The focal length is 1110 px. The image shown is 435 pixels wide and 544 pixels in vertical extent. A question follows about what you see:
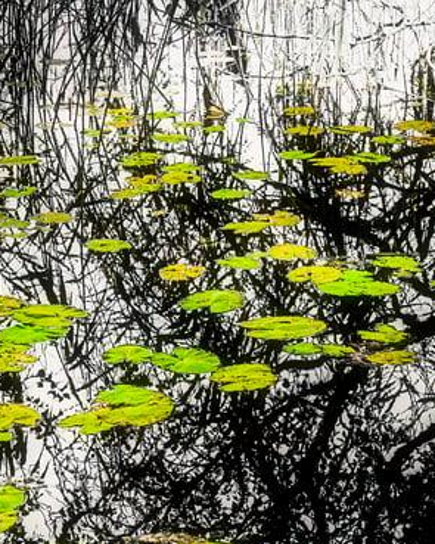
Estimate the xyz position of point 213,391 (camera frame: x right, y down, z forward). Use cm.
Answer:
(-1, 22, 203)

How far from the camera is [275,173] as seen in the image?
11.8 feet

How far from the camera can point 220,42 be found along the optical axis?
5.67 m

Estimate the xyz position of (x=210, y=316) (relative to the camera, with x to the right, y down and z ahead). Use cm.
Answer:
(-2, 9, 238)

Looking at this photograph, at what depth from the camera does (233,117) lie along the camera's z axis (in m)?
4.58

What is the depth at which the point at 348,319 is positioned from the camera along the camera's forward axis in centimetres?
235

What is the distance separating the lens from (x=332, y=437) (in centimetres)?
189

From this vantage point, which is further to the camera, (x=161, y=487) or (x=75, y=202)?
(x=75, y=202)

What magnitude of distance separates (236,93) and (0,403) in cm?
332

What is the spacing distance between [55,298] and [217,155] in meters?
1.50

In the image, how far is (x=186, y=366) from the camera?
2.07m

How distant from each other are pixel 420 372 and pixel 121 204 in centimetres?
142

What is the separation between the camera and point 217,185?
136 inches

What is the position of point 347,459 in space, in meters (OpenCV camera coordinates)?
(0.21, 0.30, 1.81)

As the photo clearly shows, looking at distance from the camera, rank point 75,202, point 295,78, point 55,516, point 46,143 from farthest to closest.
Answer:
1. point 295,78
2. point 46,143
3. point 75,202
4. point 55,516

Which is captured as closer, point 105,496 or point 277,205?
point 105,496

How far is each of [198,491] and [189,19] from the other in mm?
3474

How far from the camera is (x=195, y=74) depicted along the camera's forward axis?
17.5 ft

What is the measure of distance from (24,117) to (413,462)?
2.81 m

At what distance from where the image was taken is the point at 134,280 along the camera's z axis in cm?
263

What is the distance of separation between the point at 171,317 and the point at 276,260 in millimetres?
415

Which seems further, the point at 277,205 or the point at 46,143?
the point at 46,143

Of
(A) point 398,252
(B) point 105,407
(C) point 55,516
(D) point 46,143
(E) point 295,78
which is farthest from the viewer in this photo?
(E) point 295,78
